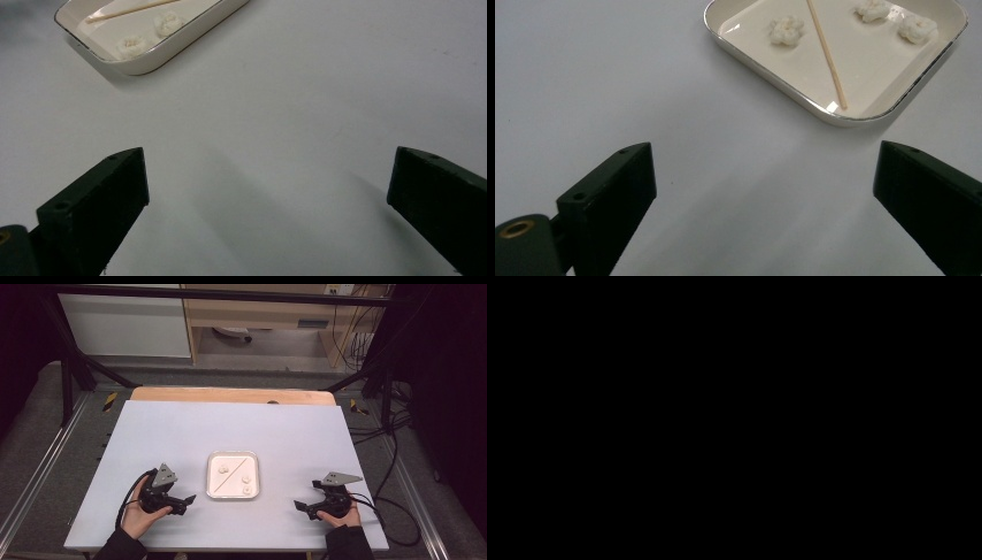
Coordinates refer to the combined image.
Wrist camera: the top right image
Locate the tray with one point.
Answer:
[771,71]

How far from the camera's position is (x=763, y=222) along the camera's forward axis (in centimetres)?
13.0

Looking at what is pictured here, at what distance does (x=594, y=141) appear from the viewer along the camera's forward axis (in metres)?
0.158

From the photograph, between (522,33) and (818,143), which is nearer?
(818,143)

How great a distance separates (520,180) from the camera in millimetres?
147

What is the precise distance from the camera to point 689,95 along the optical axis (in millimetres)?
173

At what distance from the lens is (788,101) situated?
167mm

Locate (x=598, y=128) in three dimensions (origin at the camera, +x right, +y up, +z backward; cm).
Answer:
(-9.2, 0.7, -16.3)

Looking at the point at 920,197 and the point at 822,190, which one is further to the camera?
the point at 822,190

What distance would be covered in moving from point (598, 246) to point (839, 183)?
0.390 ft

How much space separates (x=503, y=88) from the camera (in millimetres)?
184

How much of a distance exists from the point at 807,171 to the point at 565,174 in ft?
0.470

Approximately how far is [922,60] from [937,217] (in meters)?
0.155

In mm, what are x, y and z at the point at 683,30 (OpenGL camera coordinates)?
(-47, 90, -207)

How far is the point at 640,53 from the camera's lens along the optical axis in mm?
196

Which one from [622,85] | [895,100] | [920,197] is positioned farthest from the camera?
[622,85]

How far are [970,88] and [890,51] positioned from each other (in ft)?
0.183

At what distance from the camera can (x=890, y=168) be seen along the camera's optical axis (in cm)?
8.5
